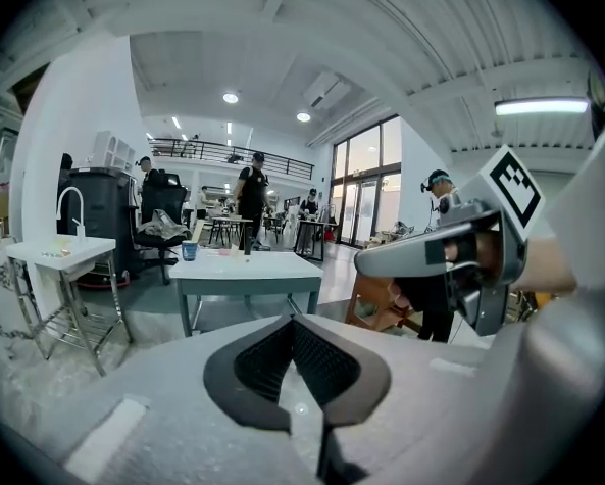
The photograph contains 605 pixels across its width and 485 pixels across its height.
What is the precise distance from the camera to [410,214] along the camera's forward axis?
125.61 inches

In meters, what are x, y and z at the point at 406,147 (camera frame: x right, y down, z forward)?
(2.664, -2.395, 3.136)

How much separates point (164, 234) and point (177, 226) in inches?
5.93

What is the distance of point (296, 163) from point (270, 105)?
8.677 feet

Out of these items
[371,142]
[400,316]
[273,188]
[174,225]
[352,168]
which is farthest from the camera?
[273,188]

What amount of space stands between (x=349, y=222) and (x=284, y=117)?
5036 mm

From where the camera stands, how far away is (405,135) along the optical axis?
3101mm

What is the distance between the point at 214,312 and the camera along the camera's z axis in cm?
82.2

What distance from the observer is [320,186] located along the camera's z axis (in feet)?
20.896

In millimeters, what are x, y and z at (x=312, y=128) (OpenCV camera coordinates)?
(484, -5003, 5815)

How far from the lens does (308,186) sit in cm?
672.8

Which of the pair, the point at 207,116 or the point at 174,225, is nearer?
the point at 174,225

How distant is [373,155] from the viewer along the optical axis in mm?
4452

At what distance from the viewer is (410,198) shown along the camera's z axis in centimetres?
317.7

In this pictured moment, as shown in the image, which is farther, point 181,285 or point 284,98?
point 284,98

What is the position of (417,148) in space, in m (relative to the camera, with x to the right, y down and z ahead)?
(2.794, -2.241, 2.882)

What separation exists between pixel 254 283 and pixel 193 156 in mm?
6806

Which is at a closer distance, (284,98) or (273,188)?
(284,98)

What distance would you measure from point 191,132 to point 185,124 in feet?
1.444

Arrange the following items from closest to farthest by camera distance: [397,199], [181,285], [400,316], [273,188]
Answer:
[181,285] → [400,316] → [397,199] → [273,188]

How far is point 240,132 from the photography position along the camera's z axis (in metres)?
5.409

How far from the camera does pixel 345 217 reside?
558.8cm

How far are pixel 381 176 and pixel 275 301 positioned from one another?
4793 mm
